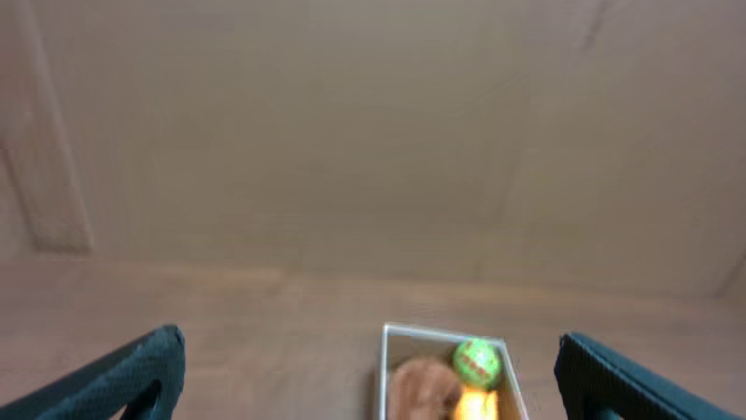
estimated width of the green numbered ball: 6 cm.
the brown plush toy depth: 51 cm.
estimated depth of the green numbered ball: 53 cm.
